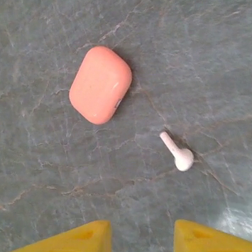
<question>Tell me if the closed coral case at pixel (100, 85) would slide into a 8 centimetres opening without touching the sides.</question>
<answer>yep</answer>
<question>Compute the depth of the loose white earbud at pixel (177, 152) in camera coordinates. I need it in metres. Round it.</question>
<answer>roughly 0.20 metres</answer>
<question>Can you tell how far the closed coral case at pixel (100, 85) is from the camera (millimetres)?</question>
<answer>roughly 216 millimetres</answer>
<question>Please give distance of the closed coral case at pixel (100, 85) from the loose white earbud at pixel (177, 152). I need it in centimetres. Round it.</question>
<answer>roughly 8 centimetres</answer>
